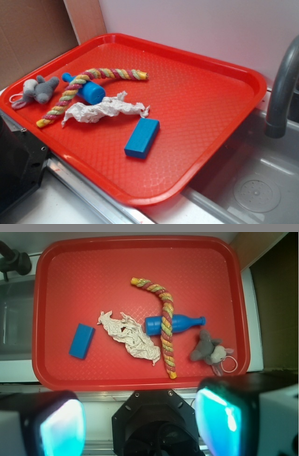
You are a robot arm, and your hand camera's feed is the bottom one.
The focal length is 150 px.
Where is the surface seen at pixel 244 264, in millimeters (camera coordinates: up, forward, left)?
(160, 282, -201)

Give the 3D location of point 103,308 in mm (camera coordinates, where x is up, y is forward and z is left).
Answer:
(72, 295, 73)

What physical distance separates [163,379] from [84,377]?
14.5 cm

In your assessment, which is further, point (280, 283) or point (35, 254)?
point (35, 254)

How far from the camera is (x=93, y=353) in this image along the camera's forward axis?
0.288 meters

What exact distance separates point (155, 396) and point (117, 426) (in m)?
0.081

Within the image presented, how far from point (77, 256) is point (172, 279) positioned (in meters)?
0.198

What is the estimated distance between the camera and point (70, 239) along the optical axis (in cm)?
29.2

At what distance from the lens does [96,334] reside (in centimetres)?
29.1

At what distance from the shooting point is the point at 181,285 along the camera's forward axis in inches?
11.96

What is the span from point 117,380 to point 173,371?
0.339 feet

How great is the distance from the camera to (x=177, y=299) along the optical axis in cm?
30.1

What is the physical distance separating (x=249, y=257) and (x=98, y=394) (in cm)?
38.0

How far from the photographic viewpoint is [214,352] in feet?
0.852

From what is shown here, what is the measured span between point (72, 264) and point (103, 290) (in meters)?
0.087

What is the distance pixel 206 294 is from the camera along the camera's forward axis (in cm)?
30.4

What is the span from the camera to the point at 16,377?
0.282 meters

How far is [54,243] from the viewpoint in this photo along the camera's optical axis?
29.2 centimetres

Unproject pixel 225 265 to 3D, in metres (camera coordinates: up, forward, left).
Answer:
(0.171, 0.311, -0.177)
